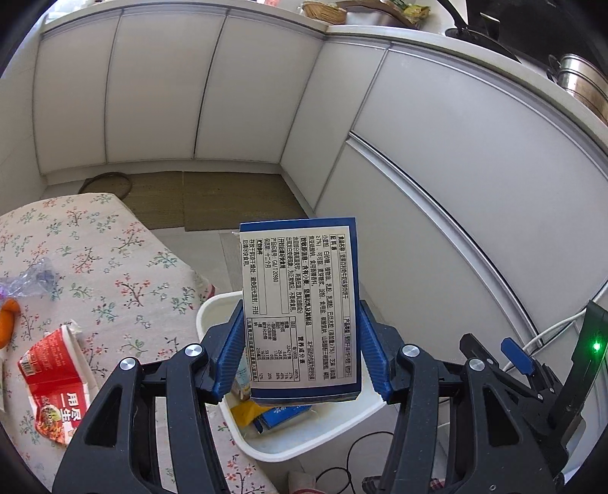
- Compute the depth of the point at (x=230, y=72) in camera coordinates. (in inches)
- 25.7 inches
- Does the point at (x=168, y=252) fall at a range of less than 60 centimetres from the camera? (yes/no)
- yes
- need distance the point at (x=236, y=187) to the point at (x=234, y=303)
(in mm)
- 753 millimetres
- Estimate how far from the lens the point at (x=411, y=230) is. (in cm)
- 49.1 centimetres
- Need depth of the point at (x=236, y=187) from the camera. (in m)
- 0.952 metres
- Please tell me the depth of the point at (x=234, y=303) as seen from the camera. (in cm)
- 30.6 centimetres
